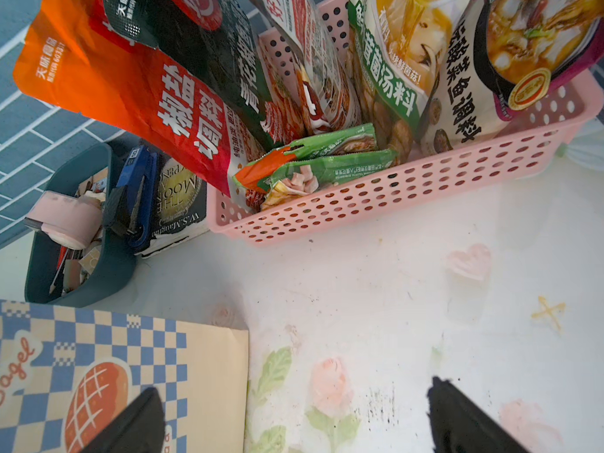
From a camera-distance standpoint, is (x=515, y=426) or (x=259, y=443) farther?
(x=259, y=443)

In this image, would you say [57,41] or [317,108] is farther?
[317,108]

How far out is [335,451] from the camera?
0.899ft

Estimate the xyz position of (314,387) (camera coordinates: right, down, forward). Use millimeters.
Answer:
(12, 152, 299)

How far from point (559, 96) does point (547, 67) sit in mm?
50

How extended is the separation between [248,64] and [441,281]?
0.885ft

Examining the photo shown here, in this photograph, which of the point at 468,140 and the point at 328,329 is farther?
the point at 328,329

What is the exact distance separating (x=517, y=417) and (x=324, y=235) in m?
0.223

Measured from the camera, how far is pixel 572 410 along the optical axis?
0.758ft

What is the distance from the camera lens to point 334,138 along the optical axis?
0.245 metres

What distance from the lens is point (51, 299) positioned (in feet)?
1.400

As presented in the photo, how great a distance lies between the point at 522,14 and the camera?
24.3cm

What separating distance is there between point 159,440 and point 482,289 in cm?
28.2

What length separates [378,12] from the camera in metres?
0.273

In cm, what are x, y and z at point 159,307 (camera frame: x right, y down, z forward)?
(-20.0, 10.6, 40.5)

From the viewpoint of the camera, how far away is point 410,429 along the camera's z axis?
260 millimetres

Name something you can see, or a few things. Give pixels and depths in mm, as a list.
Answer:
- condiment packets (120,78): 200 mm
- pink basket (410,192): 301 mm

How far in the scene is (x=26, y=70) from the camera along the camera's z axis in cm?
17.0
